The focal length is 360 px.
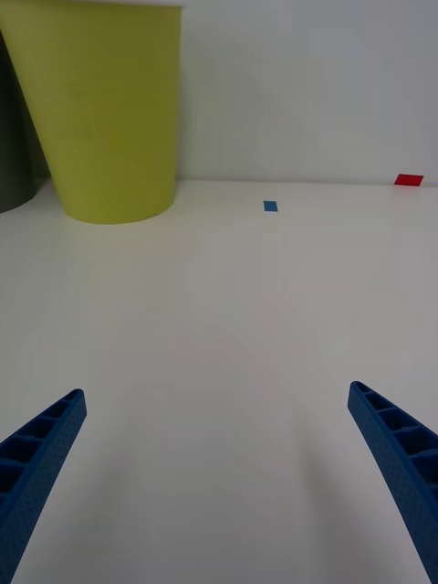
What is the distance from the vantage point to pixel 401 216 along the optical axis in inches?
19.99

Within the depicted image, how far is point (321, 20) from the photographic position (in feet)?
1.550

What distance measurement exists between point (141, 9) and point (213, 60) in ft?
0.610

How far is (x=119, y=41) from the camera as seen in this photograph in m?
0.338

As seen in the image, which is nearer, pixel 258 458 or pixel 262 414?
pixel 258 458

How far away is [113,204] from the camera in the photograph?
0.443 metres

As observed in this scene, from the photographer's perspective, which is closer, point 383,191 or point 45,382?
point 45,382

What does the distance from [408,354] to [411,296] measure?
0.284 feet

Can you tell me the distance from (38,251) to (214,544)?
0.347 m

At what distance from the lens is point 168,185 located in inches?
19.16

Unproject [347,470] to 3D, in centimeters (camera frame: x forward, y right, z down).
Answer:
(20.6, 7.4, 10.3)

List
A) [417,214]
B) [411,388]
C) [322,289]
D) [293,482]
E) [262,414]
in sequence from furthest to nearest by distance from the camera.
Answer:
[417,214] > [322,289] > [411,388] > [262,414] > [293,482]

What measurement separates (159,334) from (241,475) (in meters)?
0.132

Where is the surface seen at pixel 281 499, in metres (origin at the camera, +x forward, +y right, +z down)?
(0.192, 0.034, 0.112)

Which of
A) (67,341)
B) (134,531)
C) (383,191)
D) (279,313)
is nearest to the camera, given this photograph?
(134,531)

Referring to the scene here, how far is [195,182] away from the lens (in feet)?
1.947

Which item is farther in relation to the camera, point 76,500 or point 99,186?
point 99,186

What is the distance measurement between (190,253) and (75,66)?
0.214m

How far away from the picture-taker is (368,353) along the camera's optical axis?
0.284 meters

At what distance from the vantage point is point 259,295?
0.343 metres

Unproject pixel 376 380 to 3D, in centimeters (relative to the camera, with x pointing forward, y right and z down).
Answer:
(26.2, 11.5, 6.5)

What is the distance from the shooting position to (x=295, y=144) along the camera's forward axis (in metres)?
0.572

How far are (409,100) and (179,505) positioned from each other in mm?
612
